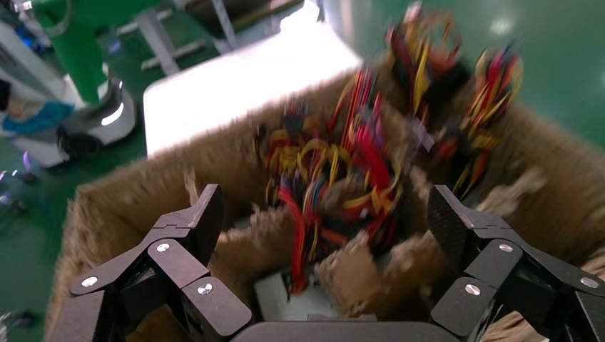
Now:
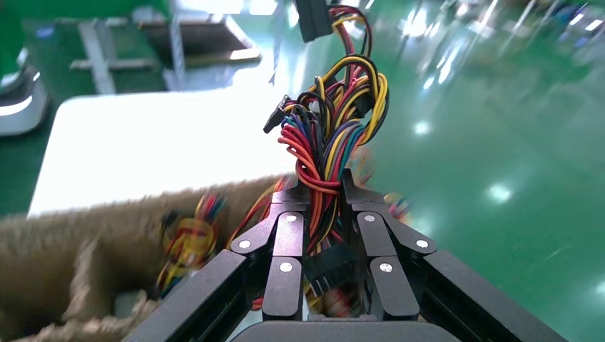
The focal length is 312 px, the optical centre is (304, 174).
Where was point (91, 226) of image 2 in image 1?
[195, 157]
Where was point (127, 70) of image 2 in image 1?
[186, 56]
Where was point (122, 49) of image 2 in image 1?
[176, 40]
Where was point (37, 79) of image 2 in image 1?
[122, 87]
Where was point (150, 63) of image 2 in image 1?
[202, 41]
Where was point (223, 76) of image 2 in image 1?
[271, 28]
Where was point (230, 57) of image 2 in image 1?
[270, 7]
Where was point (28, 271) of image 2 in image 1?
[161, 208]
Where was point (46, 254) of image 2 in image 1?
[169, 190]
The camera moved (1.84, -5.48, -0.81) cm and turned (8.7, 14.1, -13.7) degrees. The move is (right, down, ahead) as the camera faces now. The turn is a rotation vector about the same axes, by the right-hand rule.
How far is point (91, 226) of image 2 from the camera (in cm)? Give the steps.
Same point in image 1: (195, 157)
Lens distortion: small
With the camera's turn undone = (195, 157) rotated by (-8.7, -14.1, 13.7) degrees = (102, 167)
Parallax in y = 167 - 226 = -59 px
Pixels from centre = 167 - 174 = -7 px
Depth = (focal length * move down - pixels from centre * move ahead) / parallax = (312 * (-5.48) - (-7) * (-0.81)) / (-59) = (-1709.76 - 5.67) / (-59) = -1715.43 / (-59) = 29.1 cm
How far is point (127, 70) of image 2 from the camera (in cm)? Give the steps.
Same point in image 1: (186, 56)
Lens distortion: small
With the camera's turn undone = (186, 56) rotated by (-8.7, -14.1, 13.7) degrees = (127, 62)
Parallax in y = 62 - 70 = -8 px, too small to triangulate
Depth: about 214.2 cm
